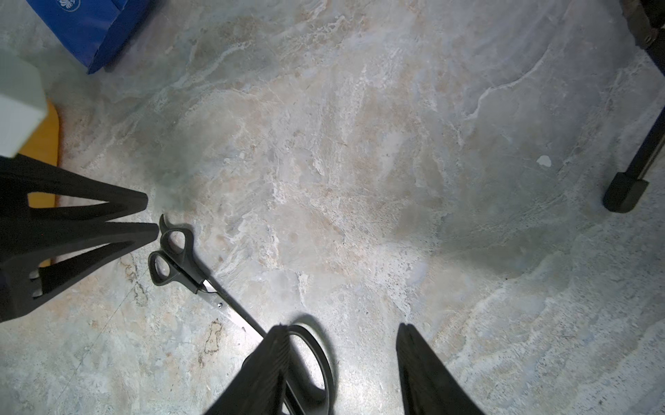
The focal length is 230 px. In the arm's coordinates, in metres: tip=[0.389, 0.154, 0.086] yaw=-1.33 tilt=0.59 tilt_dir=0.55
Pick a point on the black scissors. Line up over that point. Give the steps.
Black scissors: at (306, 399)
Where the gripper would land: (361, 287)
Gap right in the image ≈ -0.042 m
Gap up in the image ≈ -0.079 m
Image right, in the arm's axes = (cos(yaw), sin(yaw)) = (cos(-1.33), sin(-1.33)) = (0.238, -0.971)
Image up, in the arm's axes = (-sin(yaw), cos(yaw)) = (0.971, 0.238)
Move = gap right · image right + gap up · image up = -0.042 · (0.238, -0.971) + (-0.079) · (0.971, 0.238) = (-0.087, 0.022) m
Target = tip + move = (0.389, 0.154) + (-0.087, 0.022) = (0.302, 0.176) m
Length of the move = √((-0.087)² + 0.022²) = 0.090 m
Lined up already (within 0.02 m)? 0.090 ≥ 0.02, so no
